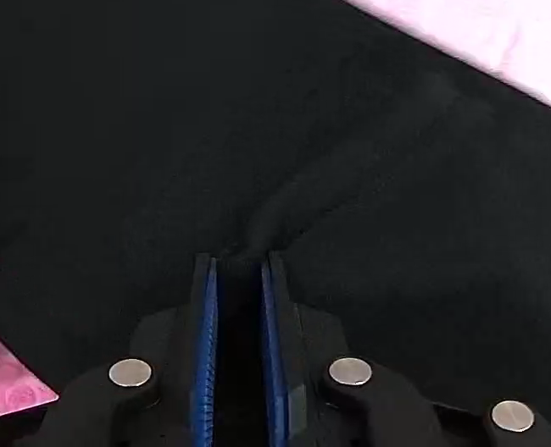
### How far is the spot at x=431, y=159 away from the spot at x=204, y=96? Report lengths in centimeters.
Approximately 9.3 centimeters.

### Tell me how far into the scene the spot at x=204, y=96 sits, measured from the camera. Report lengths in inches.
Approximately 8.1 inches.

